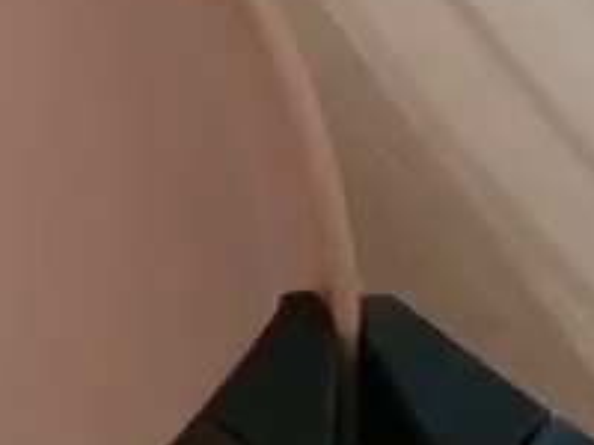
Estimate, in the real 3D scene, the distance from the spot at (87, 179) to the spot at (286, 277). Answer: approx. 1.0 in
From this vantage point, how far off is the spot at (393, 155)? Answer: approx. 7.6 in
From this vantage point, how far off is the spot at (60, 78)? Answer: approx. 4.5 in
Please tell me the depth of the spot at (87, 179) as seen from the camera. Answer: approx. 4.5 in
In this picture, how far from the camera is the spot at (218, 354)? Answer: approx. 4.6 in
